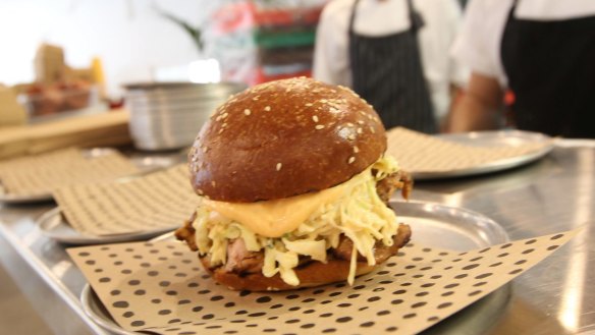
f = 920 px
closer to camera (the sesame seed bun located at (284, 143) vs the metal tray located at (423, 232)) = The sesame seed bun
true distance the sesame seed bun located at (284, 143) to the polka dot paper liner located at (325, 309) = 9 cm
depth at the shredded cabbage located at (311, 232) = 50 cm
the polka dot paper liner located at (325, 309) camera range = 47 cm
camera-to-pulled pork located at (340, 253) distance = 49 cm
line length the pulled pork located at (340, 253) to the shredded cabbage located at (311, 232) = 2 cm
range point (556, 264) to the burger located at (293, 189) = 15 cm
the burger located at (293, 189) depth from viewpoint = 49 cm
